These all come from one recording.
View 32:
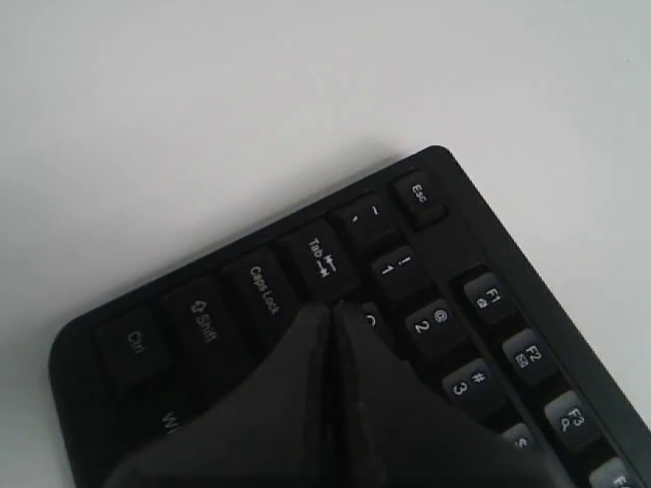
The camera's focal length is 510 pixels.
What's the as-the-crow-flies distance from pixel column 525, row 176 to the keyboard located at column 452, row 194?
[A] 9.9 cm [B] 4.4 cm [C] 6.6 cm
B

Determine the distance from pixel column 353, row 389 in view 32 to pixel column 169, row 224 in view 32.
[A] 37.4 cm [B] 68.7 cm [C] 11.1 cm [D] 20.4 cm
C

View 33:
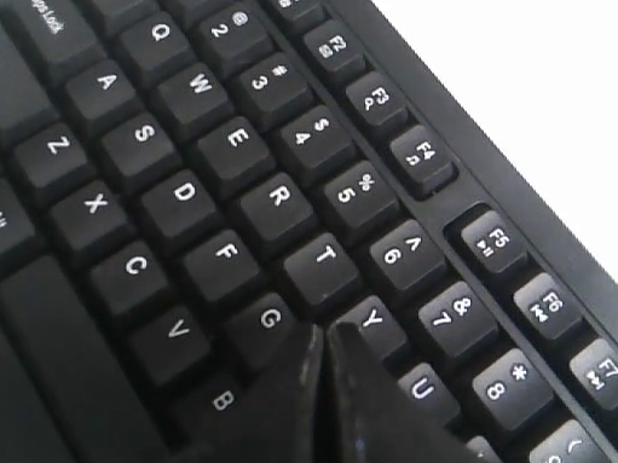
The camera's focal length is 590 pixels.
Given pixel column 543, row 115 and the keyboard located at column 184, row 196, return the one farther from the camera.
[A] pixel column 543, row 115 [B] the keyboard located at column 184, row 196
A

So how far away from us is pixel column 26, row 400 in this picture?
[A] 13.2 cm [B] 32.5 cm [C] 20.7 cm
A

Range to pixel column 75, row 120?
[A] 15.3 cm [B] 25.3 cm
A

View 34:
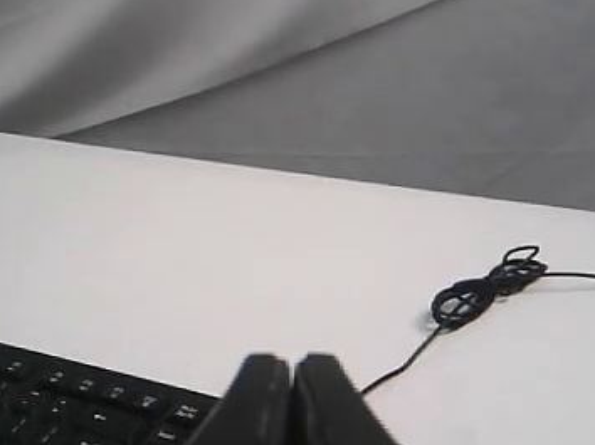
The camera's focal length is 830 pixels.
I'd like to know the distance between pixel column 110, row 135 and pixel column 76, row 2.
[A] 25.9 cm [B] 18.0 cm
B

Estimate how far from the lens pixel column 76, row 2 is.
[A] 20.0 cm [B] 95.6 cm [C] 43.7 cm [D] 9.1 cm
B

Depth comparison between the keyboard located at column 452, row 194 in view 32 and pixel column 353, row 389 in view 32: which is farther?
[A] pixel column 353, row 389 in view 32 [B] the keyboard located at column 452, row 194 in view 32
B

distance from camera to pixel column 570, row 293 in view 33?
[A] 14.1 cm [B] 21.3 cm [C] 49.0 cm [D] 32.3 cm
A

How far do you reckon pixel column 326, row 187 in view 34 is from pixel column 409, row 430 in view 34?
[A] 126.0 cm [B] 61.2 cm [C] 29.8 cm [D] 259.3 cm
C

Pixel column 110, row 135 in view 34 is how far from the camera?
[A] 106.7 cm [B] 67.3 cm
A

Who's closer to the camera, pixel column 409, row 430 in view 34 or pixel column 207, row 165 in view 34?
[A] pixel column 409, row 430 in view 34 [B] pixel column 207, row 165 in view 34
A

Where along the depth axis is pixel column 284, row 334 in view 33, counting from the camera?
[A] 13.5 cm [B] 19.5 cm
A

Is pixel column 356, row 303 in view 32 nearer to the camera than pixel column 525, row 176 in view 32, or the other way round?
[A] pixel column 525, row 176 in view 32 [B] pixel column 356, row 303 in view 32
B

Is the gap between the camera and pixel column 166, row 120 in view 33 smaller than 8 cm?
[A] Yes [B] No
B

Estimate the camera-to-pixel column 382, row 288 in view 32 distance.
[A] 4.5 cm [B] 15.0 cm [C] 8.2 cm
B

